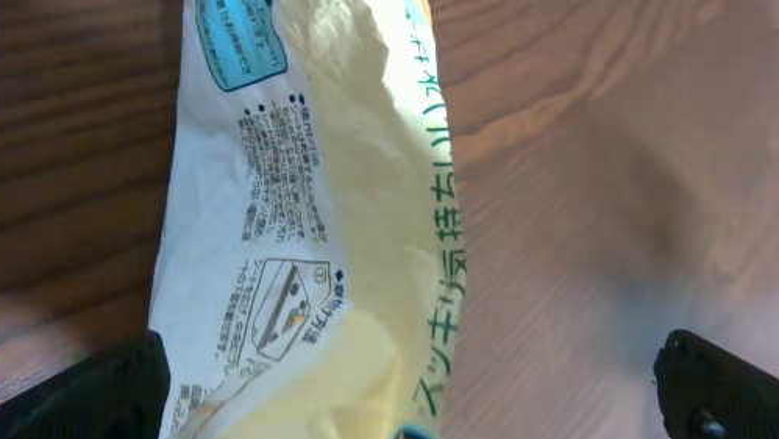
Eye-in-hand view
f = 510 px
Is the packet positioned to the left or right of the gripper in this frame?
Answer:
Left
